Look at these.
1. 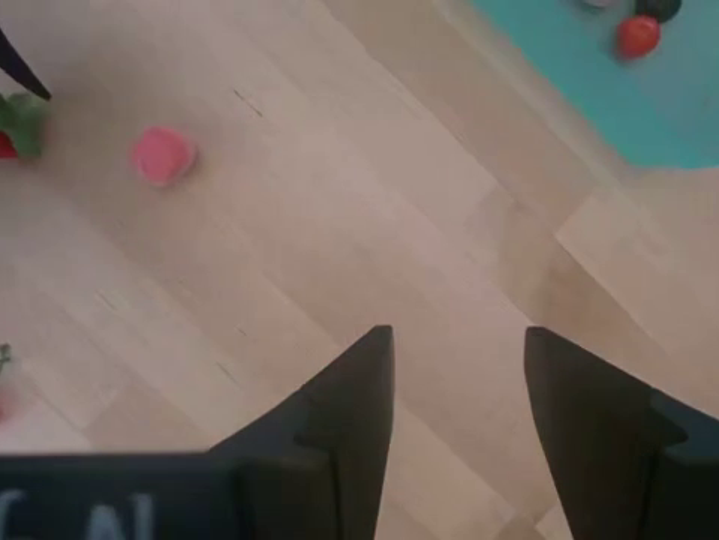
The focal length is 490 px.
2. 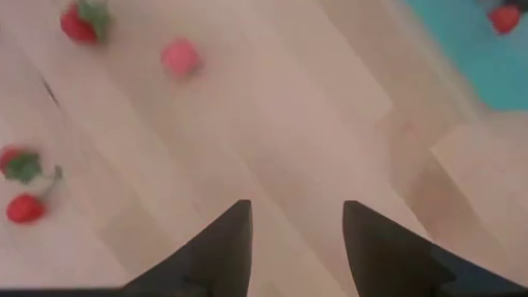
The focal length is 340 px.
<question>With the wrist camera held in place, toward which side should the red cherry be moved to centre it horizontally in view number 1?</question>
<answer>left</answer>
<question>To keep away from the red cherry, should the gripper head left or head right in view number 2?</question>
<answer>left</answer>
